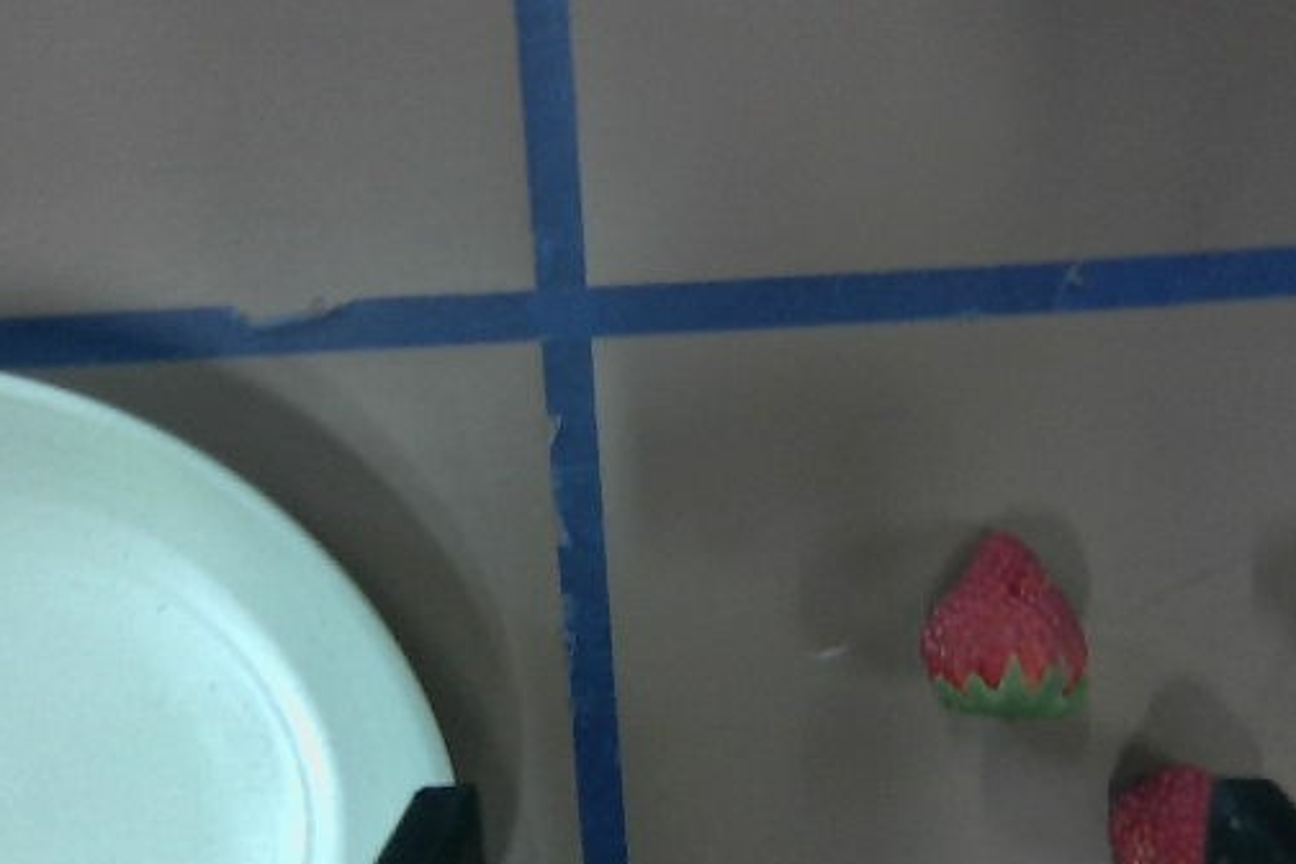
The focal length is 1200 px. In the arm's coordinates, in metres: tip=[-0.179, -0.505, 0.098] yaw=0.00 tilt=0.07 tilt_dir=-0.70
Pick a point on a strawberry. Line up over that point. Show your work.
Strawberry: pixel (1004, 646)
Spot straight below the gripper: (794, 601)
Gap right in the picture ≈ 0.038 m
Gap up in the picture ≈ -0.001 m
Picture right, in the arm's axes = (cos(yaw), sin(yaw)) = (cos(0.00), sin(0.00)) = (1.000, 0.000)
Picture up, in the arm's axes = (-sin(yaw), cos(yaw)) = (0.000, 1.000)
Move = gap right · picture right + gap up · picture up = 0.038 · (1.000, 0.000) + (-0.001) · (0.000, 1.000) = (0.038, -0.001) m
Goal = tip + move = (-0.179, -0.505) + (0.038, -0.001) = (-0.141, -0.506) m
Length of the move = √(0.038² + (-0.001)²) = 0.038 m
Lined up already (within 0.02 m)? 0.038 ≥ 0.02, so no
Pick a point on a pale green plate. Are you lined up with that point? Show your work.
Pale green plate: pixel (176, 739)
Spot straight below the gripper: (794, 601)
Gap right in the picture ≈ -0.127 m
Gap up in the picture ≈ -0.024 m
Picture right, in the arm's axes = (cos(yaw), sin(yaw)) = (cos(0.00), sin(0.00)) = (1.000, 0.000)
Picture up, in the arm's axes = (-sin(yaw), cos(yaw)) = (0.000, 1.000)
Move = gap right · picture right + gap up · picture up = -0.127 · (1.000, 0.000) + (-0.024) · (0.000, 1.000) = (-0.127, -0.024) m
Goal = tip + move = (-0.179, -0.505) + (-0.127, -0.024) = (-0.306, -0.529) m
Length of the move = √((-0.127)² + (-0.024)²) = 0.129 m
Lined up (within 0.02 m)? 0.129 ≥ 0.02, so no
